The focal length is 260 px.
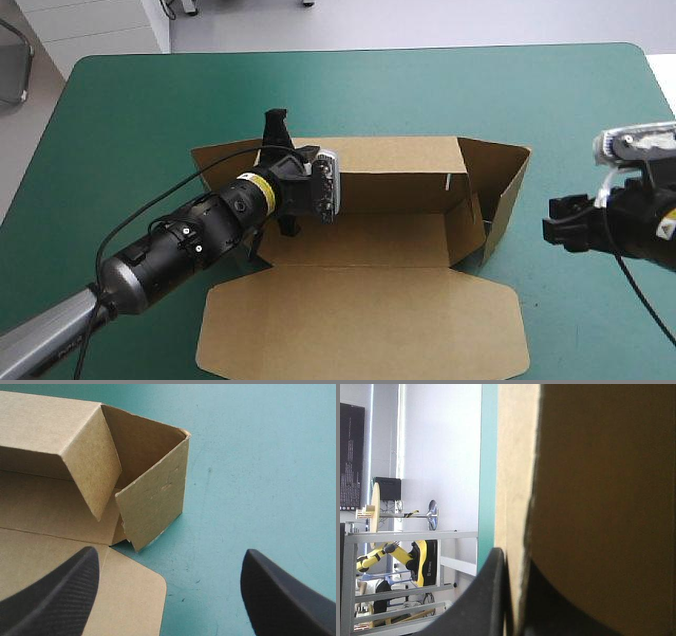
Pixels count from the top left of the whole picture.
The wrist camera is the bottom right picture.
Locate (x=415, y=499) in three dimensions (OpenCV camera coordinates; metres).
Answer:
(-1.208, 0.029, 3.497)

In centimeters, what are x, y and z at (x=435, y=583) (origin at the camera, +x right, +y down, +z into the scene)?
(-67.0, 82.5, 249.5)

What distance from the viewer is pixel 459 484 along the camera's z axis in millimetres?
2449

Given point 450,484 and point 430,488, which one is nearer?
point 450,484

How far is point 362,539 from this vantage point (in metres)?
1.34

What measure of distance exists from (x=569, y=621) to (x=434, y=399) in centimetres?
344.4

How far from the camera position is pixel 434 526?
2861 mm

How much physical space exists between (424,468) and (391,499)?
3.574 feet

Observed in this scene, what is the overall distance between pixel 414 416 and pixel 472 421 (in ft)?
6.21

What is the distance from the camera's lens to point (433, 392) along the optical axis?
3.20m

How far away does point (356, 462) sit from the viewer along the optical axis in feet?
13.74

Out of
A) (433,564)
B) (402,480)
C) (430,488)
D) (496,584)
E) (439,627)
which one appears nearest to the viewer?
(439,627)

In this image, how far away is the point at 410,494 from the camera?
371.8cm

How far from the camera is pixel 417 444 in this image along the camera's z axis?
360.3 cm

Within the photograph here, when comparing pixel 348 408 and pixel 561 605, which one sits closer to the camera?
pixel 561 605

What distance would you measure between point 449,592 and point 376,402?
11.610 ft

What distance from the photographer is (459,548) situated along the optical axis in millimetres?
2364

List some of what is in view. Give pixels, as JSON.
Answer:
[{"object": "brown board", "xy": [602, 488]}]
